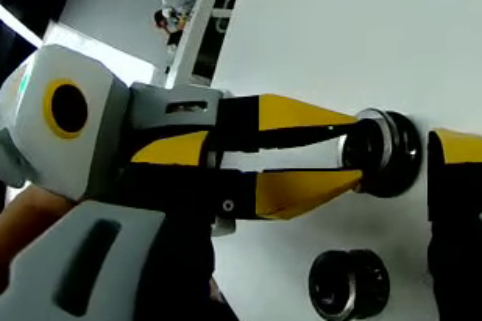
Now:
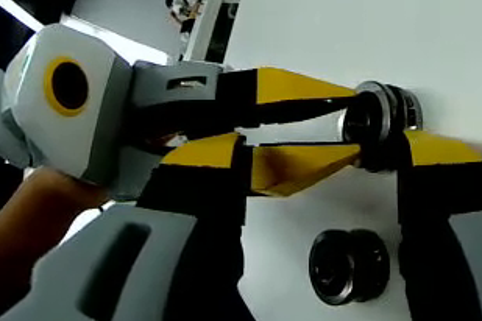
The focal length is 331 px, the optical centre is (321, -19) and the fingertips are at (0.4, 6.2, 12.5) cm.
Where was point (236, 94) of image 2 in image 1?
[237, 119]
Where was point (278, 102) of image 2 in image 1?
[280, 128]
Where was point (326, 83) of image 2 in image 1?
[328, 110]
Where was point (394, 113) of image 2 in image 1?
[396, 140]
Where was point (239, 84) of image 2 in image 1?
[240, 110]
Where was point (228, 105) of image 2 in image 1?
[229, 130]
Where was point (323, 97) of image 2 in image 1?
[325, 124]
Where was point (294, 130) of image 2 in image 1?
[293, 155]
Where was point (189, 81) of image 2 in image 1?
[189, 106]
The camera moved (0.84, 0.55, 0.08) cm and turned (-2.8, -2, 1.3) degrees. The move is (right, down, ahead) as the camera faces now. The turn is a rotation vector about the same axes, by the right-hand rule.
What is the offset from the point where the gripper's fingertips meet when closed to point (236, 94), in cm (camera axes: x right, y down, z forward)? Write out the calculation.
Same point in image 1: (237, 119)
Lens distortion: noticeable, but triangulation still works here
With the camera's turn undone = (237, 119) rotated by (2.8, 2, -1.3) degrees = (254, 101)
Disparity in x = 254 - 236 = 18 px
Pixels from centre = 254 - 321 = -67 px
Depth = (focal length * move right - pixels from centre * move ahead) / disparity = (331 * 0.84 - (-67) * 0.08) / 18 = (278.04 - (-5.36)) / 18 = 283.4 / 18 = 15.7 cm
Right of the camera ~ -4.3 cm
Down from the camera ~ 5.7 cm
Offset = (right, down, depth) - fingertips = (-4.3, 5.7, 15.7) - (0.4, 6.2, 12.5) = (-4.7, -0.5, 3.2) cm
If I closed now, would that point be between the fingertips? no
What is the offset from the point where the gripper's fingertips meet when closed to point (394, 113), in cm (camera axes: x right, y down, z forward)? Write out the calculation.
Same point in image 1: (396, 140)
Lens distortion: too large to triangulate
Depth by eye ~ 12.7 cm
Right of the camera ~ 3.0 cm
Down from the camera ~ 5.5 cm
Offset = (right, down, depth) - fingertips = (3.0, 5.5, 12.7) - (0.4, 6.2, 12.5) = (2.6, -0.7, 0.2) cm
If I closed now, would that point be between the fingertips? maybe
